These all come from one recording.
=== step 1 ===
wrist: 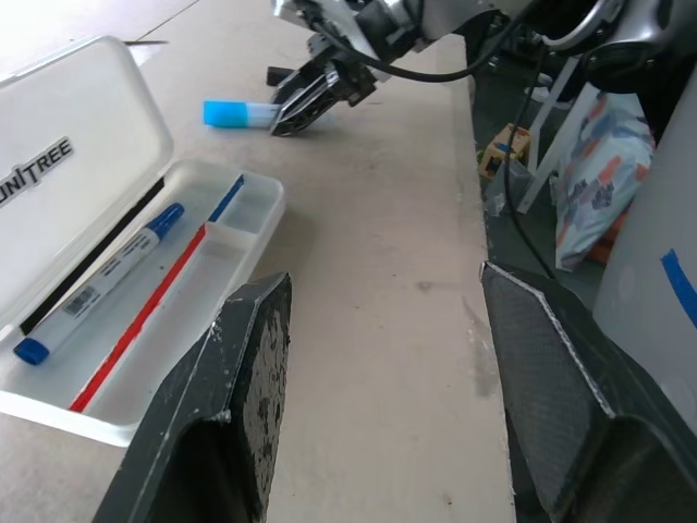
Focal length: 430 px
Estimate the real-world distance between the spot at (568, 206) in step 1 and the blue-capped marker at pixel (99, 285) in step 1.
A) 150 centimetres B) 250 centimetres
A) 150 centimetres
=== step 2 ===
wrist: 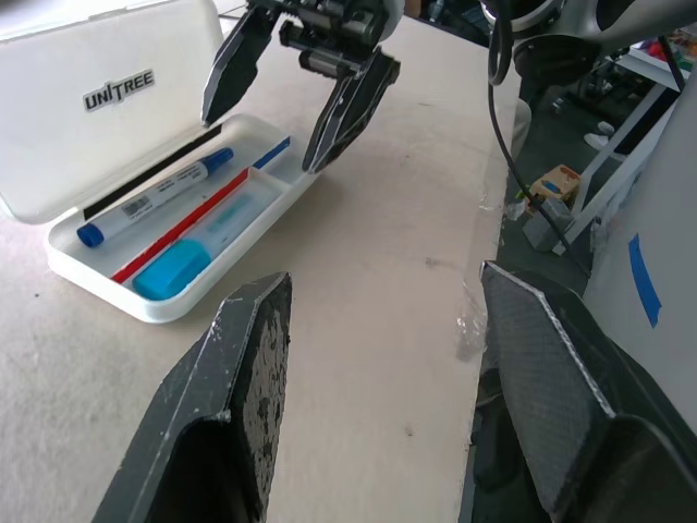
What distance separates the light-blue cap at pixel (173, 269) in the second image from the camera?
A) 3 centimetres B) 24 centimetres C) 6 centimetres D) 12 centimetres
B) 24 centimetres
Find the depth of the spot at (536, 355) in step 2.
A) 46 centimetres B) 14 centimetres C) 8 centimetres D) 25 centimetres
C) 8 centimetres
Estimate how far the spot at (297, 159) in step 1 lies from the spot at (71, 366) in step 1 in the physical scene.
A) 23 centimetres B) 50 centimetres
A) 23 centimetres
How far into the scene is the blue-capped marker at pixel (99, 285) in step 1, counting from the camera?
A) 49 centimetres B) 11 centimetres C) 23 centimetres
C) 23 centimetres
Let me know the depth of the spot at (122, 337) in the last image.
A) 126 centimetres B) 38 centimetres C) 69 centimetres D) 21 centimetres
D) 21 centimetres
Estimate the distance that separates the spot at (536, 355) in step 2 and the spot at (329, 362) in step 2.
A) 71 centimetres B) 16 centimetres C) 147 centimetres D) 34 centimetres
B) 16 centimetres
